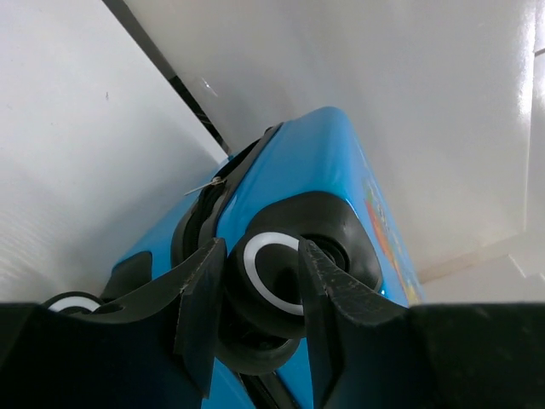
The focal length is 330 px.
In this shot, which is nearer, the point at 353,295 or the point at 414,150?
the point at 353,295

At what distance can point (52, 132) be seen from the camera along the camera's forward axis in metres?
0.303

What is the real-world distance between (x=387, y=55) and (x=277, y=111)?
21.1cm

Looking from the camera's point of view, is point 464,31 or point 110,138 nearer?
point 110,138

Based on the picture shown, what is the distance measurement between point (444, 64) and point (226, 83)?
38.3 centimetres

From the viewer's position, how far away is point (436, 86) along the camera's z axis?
0.601 m

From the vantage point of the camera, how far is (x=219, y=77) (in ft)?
1.881

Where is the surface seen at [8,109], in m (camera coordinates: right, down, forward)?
(-0.220, -0.083, 0.273)

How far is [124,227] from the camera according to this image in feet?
1.113

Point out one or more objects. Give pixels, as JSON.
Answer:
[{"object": "white ring", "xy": [272, 281]}]

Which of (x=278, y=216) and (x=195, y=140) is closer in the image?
(x=278, y=216)

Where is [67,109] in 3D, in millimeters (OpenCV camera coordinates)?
(-206, -99, 328)

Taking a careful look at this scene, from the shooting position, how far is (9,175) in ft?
0.833

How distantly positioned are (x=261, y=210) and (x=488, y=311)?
0.191 meters

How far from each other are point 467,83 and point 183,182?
53.3 cm

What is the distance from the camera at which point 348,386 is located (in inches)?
2.50

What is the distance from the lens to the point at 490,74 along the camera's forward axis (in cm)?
59.2

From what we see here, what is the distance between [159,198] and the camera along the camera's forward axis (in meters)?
0.407
